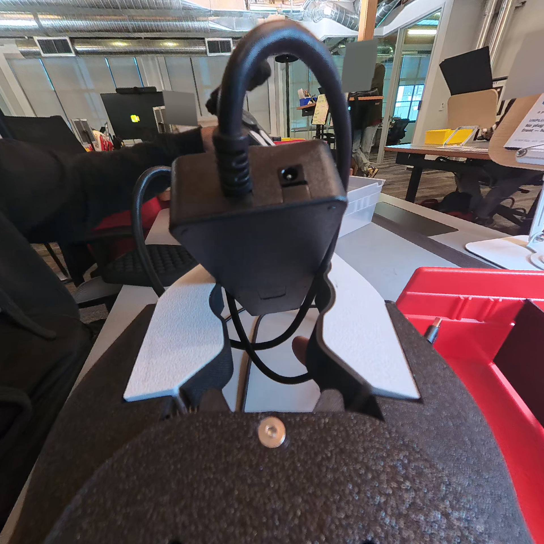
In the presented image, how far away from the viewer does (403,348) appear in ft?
0.24

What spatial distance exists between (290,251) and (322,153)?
0.096ft

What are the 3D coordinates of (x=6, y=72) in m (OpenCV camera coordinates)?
(-5.238, -3.950, 4.510)

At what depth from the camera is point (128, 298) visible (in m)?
0.37

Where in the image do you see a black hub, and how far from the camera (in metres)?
[256,235], 0.062 metres

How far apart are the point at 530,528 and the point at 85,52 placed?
7892mm

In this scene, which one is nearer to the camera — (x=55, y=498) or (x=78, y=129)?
(x=55, y=498)

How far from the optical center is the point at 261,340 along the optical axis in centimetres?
27.6

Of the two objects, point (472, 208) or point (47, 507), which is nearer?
point (47, 507)

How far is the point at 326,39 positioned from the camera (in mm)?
4754

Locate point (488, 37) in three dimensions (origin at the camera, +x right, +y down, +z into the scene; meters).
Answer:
(3.369, -3.638, 3.546)

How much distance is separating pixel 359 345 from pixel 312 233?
3.9 centimetres

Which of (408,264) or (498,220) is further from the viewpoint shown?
(498,220)

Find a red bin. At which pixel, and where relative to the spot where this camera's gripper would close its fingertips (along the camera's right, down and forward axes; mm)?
(471, 297), offset (177, 31, 58)

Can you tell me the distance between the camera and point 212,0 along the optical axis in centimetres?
383.9

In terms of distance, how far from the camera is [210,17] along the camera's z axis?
4190 millimetres

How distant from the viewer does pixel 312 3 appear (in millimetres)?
4182

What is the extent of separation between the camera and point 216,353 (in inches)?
2.80

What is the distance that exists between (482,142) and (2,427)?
282.0cm
